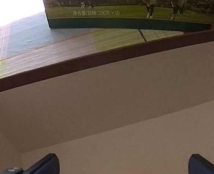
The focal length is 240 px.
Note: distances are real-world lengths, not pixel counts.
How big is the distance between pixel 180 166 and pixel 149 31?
0.228m

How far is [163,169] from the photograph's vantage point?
0.233m

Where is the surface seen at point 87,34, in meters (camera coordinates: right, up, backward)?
(-0.033, 0.087, -0.386)

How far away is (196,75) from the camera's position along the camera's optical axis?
22.6 centimetres

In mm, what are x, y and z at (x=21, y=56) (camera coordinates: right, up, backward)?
(-138, 50, -368)

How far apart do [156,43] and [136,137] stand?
11.7 centimetres

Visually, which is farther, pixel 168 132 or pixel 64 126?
pixel 168 132

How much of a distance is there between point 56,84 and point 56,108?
0.102 feet

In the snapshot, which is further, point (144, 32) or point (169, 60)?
point (144, 32)

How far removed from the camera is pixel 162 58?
0.194 meters

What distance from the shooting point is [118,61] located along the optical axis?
18.6 centimetres

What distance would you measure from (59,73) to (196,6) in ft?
0.838

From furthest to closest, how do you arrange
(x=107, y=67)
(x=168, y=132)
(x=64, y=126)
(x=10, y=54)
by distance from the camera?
(x=10, y=54) > (x=168, y=132) > (x=64, y=126) > (x=107, y=67)

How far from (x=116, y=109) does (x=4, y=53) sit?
0.246 metres

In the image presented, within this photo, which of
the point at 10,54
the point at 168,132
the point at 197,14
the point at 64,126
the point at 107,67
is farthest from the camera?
the point at 10,54

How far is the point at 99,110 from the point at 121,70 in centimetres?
5.3

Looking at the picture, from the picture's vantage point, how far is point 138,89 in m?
0.219

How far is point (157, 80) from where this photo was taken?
0.216 m

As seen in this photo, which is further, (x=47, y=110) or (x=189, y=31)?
(x=189, y=31)

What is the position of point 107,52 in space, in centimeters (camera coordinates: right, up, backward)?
(0.0, 2.6, -18.1)

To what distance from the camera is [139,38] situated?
370 mm

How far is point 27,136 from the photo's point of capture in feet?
0.758

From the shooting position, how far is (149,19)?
36.7cm
